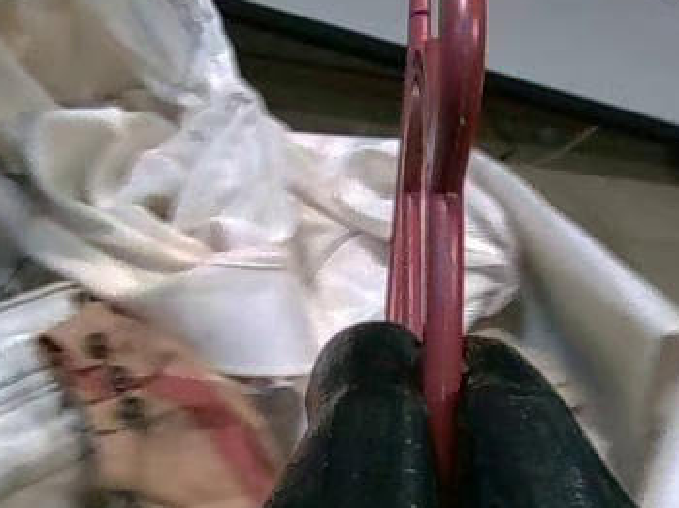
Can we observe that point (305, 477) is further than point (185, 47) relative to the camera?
No

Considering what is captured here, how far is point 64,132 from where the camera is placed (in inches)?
13.72

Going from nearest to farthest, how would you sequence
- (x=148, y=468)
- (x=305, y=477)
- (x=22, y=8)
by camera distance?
1. (x=305, y=477)
2. (x=148, y=468)
3. (x=22, y=8)

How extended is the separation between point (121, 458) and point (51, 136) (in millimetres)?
150

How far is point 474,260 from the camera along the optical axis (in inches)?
16.01

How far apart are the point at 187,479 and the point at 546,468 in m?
0.24

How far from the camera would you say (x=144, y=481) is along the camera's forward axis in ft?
0.90

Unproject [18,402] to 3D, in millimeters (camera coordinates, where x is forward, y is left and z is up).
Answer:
(273, 112, -52)

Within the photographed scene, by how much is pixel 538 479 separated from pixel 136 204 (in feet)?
1.01

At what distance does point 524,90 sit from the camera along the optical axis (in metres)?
0.77

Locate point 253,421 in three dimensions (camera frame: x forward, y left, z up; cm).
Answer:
(30.0, 3.3, -6.5)

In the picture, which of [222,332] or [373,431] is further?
[222,332]

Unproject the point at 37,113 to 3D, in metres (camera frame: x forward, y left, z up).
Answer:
(0.348, 0.132, 0.061)

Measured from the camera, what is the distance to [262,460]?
0.977ft

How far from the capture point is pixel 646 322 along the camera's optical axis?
0.32m

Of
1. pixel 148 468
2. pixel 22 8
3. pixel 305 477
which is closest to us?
pixel 305 477

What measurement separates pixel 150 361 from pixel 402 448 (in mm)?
238

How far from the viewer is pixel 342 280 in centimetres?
40.4

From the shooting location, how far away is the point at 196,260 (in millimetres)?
342

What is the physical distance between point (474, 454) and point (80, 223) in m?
0.31

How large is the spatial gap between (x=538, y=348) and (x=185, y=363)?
188 millimetres

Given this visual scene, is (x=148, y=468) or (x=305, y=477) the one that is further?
(x=148, y=468)

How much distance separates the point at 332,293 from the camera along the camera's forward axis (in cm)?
39.7
